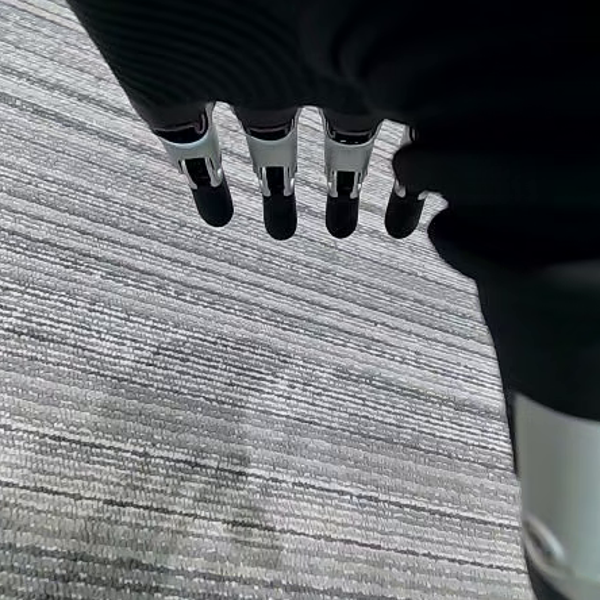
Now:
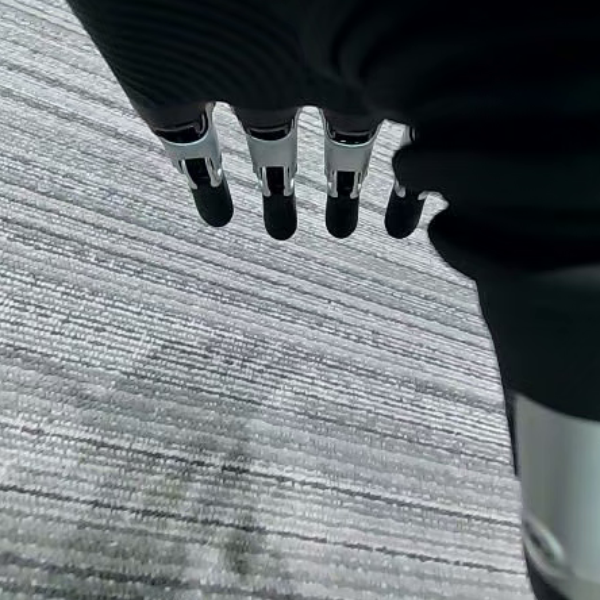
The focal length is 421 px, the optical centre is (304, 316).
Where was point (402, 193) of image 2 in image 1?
on the gripper
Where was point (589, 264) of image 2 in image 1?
on the gripper
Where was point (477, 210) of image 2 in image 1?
on the gripper
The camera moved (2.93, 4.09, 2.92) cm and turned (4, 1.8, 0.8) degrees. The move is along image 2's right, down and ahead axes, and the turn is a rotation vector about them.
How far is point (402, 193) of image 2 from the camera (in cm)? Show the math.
Match in image 1: it moves with the camera, so can't triangulate
Estimated depth ≈ 17.7 cm
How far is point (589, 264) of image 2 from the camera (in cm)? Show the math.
Match in image 1: it moves with the camera, so can't triangulate
Estimated depth ≈ 5.0 cm
